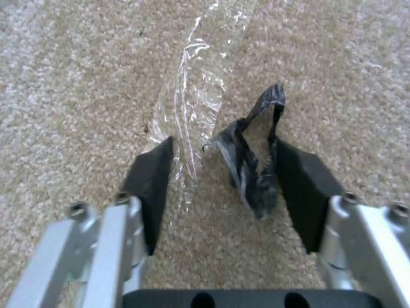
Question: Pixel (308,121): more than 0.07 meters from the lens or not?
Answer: yes

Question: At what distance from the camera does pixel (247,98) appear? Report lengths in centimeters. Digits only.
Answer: 13.9

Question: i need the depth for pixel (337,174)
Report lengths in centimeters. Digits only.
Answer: 12.3

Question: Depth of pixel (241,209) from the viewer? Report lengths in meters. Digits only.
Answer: 0.124

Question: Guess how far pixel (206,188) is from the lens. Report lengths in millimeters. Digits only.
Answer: 127

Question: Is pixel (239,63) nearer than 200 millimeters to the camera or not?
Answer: yes

